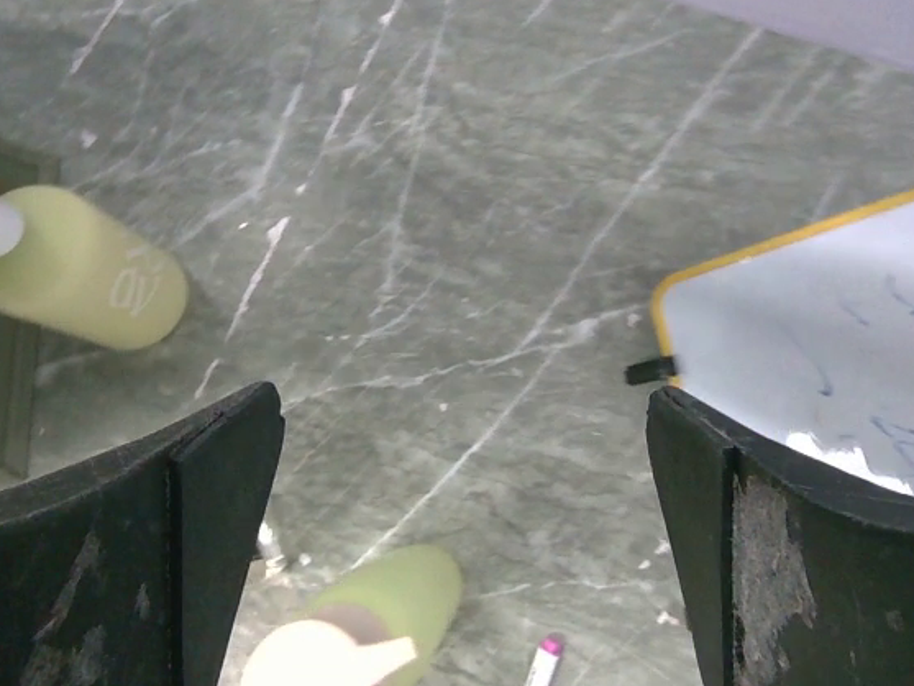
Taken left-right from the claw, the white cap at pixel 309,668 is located 0.06 metres left.
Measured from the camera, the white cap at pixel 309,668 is 0.23 metres away.
